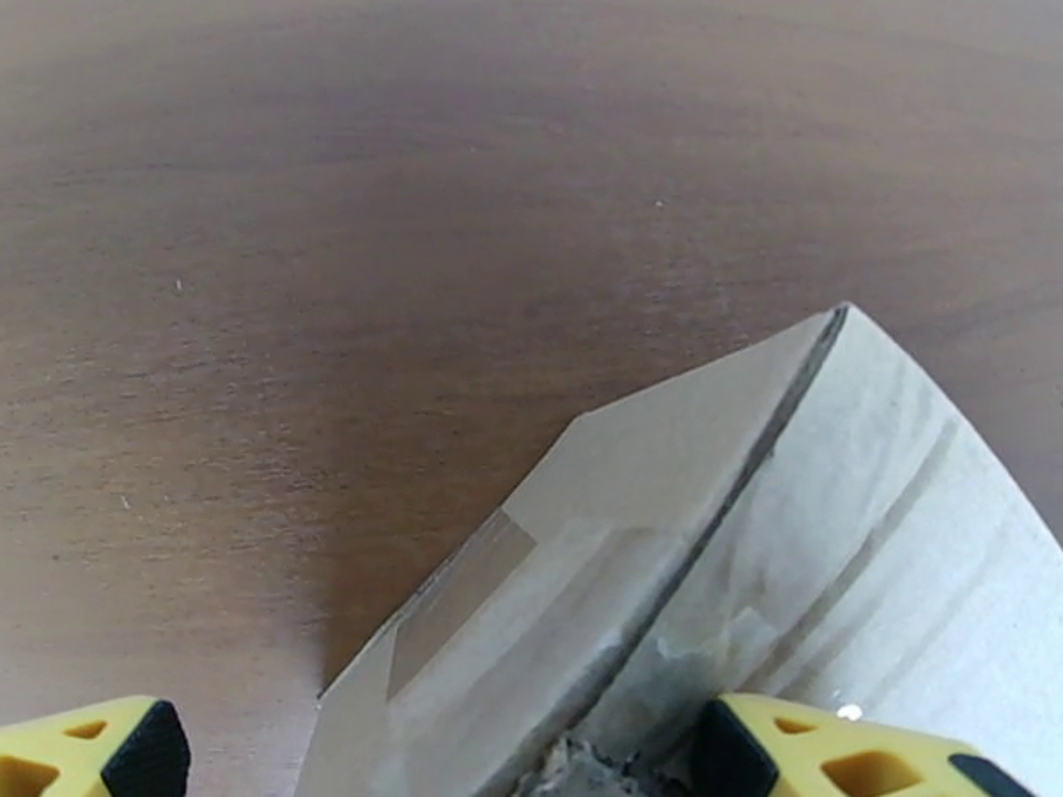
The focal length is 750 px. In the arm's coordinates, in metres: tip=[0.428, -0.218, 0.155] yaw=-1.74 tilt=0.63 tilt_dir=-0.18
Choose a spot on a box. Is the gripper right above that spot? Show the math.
Box: at (783, 521)
Spot straight below the gripper: (464, 729)
Gap right in the picture ≈ 0.039 m
Gap up in the picture ≈ 0.027 m
Picture right, in the arm's axes = (cos(yaw), sin(yaw)) = (cos(-1.74), sin(-1.74)) = (-0.168, -0.986)
Picture up, in the arm's axes = (-sin(yaw), cos(yaw)) = (0.986, -0.168)
Move = gap right * picture right + gap up * picture up = 0.039 * (-0.168, -0.986) + 0.027 * (0.986, -0.168) = (0.020, -0.043) m
Goal = tip + move = (0.428, -0.218) + (0.020, -0.043) = (0.448, -0.261) m
Distance to move = sqrt(0.020^2 + (-0.043)^2) = 0.047 m
Lined up (within 0.02 m)? 0.047 >= 0.02, so no
